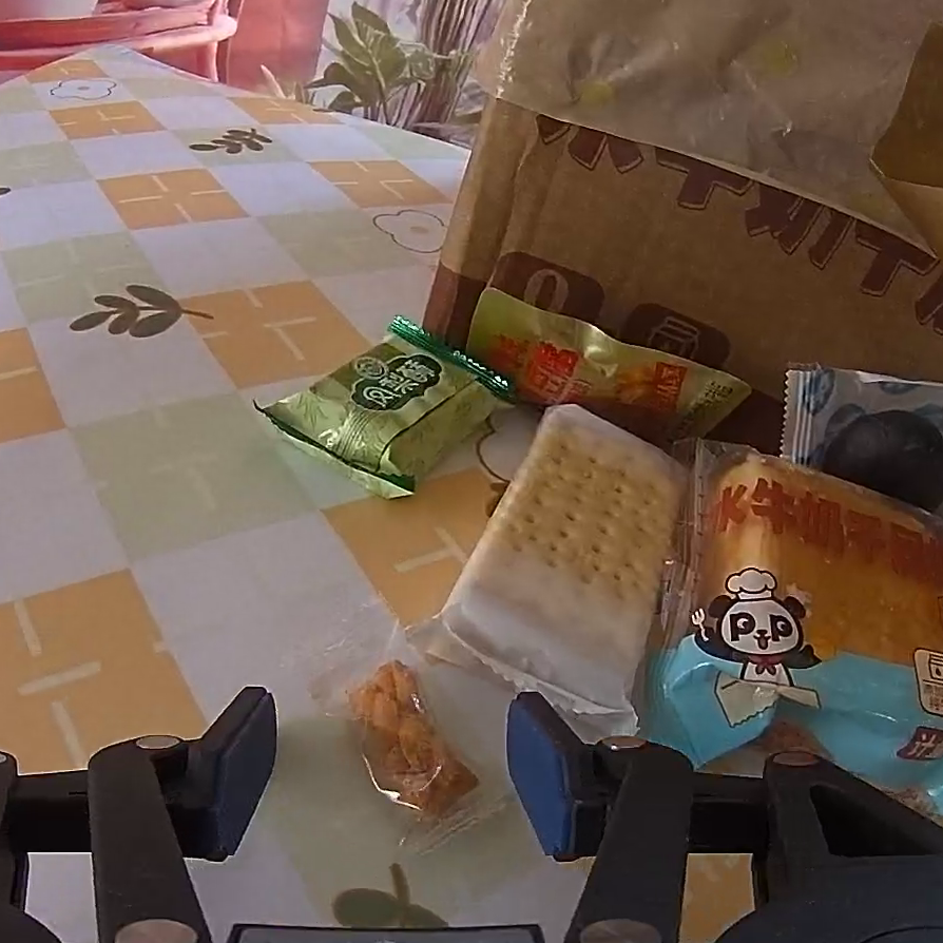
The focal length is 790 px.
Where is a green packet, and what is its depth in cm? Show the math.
Pixel: (387, 416)
Endpoints: (351, 359), (439, 465)
Span in the image = √((439 - 351)² + (465 - 359)²) = 138 px
Real span ≈ 4.2 cm
Distance = focal length · real span / span in the image = 790 · 4.2 / 138 = 24.0 cm
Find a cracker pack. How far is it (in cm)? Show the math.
Pixel: (561, 558)
Endpoints: (488, 522), (656, 612)
Span in the image = √((656 - 488)² + (612 - 522)²) = 191 px
Real span ≈ 4.9 cm
Distance = focal length · real span / span in the image = 790 · 4.9 / 191 = 20.3 cm
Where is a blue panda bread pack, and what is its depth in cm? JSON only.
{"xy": [841, 642], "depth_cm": 16.8}
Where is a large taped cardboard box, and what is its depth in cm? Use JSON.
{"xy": [825, 126], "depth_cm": 17.3}
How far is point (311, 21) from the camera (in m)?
0.768
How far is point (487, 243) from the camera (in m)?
0.233
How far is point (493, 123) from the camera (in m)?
0.207
